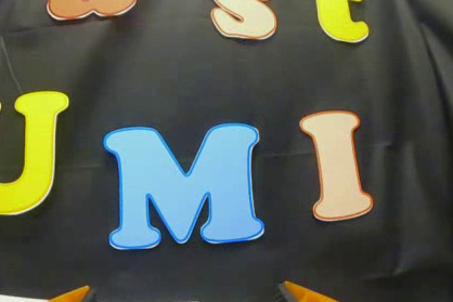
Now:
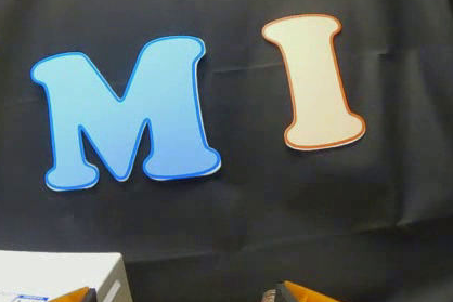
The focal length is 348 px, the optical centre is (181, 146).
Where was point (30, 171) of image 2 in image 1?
[92, 230]
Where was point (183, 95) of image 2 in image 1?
[239, 175]
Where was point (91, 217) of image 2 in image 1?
[149, 272]
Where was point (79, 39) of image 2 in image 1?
[149, 114]
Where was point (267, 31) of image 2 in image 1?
[304, 124]
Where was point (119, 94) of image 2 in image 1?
[185, 170]
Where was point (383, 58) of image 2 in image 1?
[387, 149]
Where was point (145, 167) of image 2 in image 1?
[202, 232]
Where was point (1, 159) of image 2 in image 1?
[61, 217]
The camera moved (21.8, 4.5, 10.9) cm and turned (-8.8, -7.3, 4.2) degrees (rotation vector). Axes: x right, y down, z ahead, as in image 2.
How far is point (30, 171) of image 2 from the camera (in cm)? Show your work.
Same point in image 1: (92, 230)
Lens distortion: too large to triangulate
Depth by eye ~ 63.5 cm
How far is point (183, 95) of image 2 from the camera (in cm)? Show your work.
Same point in image 1: (239, 175)
Lens distortion: too large to triangulate
Depth by eye ~ 62.3 cm
